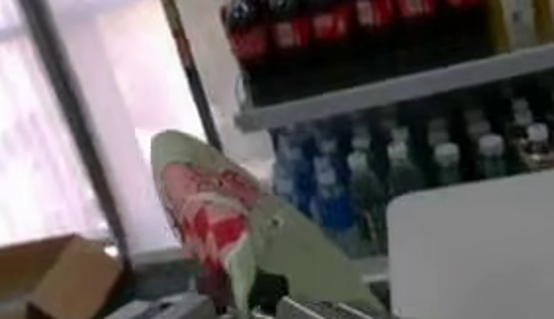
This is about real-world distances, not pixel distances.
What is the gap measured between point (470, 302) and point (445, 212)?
0.396ft

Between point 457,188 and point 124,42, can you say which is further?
point 124,42

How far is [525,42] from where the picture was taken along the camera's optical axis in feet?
3.51

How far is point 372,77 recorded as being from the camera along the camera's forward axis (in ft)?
3.68

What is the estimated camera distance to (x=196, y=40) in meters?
1.64

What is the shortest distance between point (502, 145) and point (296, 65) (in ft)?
1.22

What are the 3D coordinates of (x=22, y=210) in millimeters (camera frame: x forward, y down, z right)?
(2139, 175, -874)

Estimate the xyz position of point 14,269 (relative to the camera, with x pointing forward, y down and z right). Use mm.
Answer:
(2149, 378, -904)

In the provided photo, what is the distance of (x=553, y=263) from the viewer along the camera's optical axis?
1.613ft

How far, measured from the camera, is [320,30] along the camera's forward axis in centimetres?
109.5

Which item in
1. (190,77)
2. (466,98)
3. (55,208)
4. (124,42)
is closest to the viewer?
(190,77)

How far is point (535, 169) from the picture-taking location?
3.715 feet

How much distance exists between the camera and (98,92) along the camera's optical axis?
191.1 cm

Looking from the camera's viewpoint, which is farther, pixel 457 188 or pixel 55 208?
pixel 55 208

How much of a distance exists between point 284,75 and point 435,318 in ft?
2.42

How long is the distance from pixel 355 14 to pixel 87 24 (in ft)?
3.31

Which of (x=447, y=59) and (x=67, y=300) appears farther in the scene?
(x=67, y=300)

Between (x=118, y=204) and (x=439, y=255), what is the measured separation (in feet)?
5.54

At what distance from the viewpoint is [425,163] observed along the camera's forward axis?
122.6 centimetres

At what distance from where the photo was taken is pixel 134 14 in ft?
5.80

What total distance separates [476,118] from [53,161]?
1354mm

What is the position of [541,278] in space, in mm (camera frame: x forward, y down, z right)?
(480, 82, 182)

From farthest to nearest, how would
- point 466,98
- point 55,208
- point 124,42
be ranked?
point 55,208, point 124,42, point 466,98
